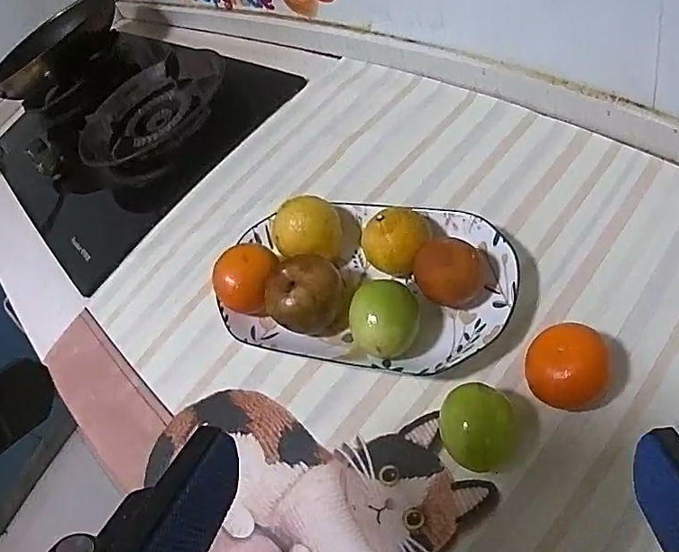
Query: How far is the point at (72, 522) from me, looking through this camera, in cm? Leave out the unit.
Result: 138.1
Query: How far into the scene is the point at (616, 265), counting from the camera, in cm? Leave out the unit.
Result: 42.9
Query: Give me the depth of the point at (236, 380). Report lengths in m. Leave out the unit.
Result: 0.494
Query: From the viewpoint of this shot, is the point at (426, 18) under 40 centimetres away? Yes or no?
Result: No.
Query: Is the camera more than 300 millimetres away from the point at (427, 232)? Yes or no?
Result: Yes.
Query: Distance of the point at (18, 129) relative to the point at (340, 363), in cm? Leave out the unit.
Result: 101.1
